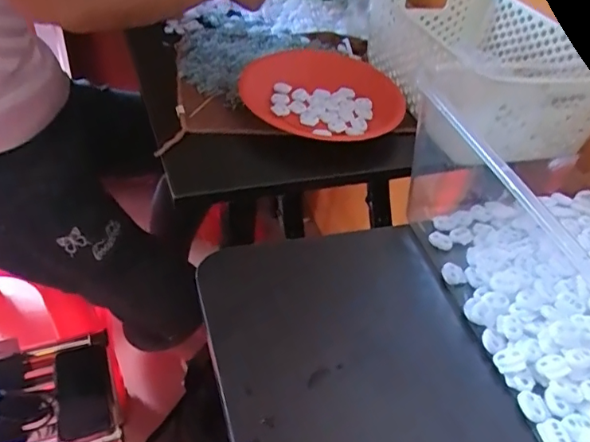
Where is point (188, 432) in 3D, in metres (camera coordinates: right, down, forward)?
(-0.169, 0.337, 0.821)

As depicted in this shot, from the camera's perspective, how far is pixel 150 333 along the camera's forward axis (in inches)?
35.01

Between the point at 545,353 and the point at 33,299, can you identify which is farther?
the point at 33,299

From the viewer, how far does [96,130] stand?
871 millimetres

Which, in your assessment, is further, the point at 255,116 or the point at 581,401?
the point at 255,116

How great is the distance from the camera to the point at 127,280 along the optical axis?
2.570ft

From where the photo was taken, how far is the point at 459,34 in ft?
2.684

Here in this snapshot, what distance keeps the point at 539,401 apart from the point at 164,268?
55.4 centimetres

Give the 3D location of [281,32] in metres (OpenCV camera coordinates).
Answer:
(-0.023, -0.316, 0.869)

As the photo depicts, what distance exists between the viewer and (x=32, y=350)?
859mm

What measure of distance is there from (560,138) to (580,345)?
1.065 feet

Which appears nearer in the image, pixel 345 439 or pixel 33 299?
pixel 345 439

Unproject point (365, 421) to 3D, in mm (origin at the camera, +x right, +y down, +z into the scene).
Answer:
(47, 134, 344)

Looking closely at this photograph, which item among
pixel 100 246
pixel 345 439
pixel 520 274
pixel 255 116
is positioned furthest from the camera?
pixel 100 246

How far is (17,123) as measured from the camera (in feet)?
2.604

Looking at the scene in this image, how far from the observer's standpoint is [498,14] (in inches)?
29.55

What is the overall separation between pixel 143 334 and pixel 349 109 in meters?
0.527

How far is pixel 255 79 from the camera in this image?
0.676 metres

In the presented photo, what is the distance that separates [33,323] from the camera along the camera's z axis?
1328 mm

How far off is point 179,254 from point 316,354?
433 millimetres

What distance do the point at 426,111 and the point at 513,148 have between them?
0.638 feet

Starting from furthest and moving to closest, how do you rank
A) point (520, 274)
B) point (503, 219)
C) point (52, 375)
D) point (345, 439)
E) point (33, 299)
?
1. point (33, 299)
2. point (52, 375)
3. point (503, 219)
4. point (520, 274)
5. point (345, 439)

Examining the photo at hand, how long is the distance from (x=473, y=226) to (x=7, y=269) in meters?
0.686
